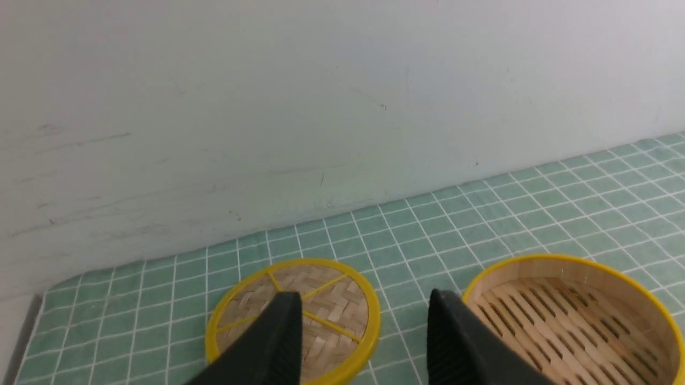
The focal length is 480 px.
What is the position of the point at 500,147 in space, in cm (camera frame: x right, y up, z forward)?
(26.4, 8.7, 82.6)

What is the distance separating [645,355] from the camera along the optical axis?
1.696 ft

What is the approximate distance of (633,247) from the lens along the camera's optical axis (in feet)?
2.23

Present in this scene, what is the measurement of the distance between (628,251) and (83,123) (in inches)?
29.78

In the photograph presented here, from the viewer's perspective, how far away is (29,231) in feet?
2.34

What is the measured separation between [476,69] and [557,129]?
0.21m

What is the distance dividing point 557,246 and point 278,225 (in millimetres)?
435

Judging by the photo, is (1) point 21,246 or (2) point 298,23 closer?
(2) point 298,23

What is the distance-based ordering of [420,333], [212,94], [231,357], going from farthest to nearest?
[212,94], [420,333], [231,357]

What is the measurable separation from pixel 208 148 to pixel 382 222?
0.30m

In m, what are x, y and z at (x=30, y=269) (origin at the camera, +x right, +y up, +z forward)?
(-0.485, -0.110, 0.749)

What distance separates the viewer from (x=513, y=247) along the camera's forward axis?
0.71m

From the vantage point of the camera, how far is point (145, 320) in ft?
2.23

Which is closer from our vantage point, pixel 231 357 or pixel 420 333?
pixel 231 357

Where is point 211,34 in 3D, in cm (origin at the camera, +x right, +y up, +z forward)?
(-16.7, 20.5, 60.5)

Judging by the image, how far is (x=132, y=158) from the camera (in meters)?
0.68

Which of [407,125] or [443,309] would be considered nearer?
[443,309]

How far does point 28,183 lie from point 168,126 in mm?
208

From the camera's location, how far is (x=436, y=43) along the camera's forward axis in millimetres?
686

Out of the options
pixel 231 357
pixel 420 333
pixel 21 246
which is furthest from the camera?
pixel 21 246

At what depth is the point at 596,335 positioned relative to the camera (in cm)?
54.4

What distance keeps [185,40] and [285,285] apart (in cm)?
34.0

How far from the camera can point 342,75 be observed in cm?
68.2
